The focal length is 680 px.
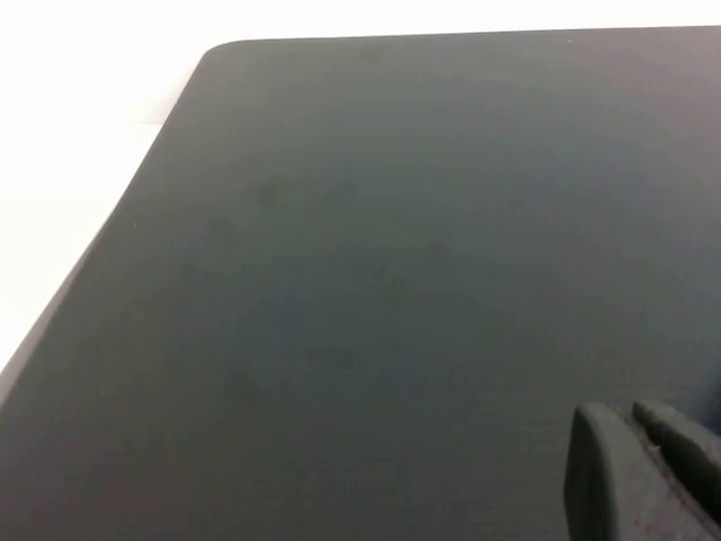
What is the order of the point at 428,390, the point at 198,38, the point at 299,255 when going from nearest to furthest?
1. the point at 428,390
2. the point at 299,255
3. the point at 198,38

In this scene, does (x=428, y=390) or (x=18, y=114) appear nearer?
(x=428, y=390)

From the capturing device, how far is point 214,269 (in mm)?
306

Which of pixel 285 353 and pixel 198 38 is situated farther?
pixel 198 38

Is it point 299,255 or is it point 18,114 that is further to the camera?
point 18,114

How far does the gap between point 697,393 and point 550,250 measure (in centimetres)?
9.3

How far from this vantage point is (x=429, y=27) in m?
0.57

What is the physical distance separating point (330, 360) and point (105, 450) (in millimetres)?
83

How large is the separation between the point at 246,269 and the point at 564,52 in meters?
0.33

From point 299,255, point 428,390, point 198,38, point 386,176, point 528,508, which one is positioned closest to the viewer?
point 528,508

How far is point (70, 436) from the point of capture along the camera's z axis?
0.768 feet

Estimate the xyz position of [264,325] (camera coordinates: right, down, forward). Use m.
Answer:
(-0.040, 0.019, 0.274)

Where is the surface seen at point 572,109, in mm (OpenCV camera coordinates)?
(130, -103, 427)

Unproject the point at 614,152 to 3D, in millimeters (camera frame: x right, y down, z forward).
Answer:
(138, -68, 380)

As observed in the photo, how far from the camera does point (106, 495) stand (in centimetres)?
21.5

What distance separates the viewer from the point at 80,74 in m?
0.57

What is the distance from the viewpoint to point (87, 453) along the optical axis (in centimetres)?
22.8

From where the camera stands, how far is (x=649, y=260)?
0.980 ft

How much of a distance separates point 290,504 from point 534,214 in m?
0.19

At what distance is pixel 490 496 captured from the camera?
20.8 cm

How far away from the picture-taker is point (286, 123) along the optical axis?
0.43 m

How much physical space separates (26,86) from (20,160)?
0.11m

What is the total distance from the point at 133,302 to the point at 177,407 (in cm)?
6.8
